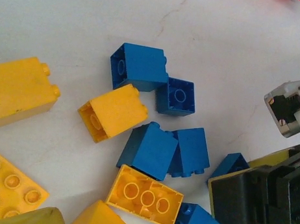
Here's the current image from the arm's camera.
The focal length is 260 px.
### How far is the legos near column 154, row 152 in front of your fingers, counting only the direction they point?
Approximately 10.9 cm.

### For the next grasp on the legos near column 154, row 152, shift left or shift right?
Left.

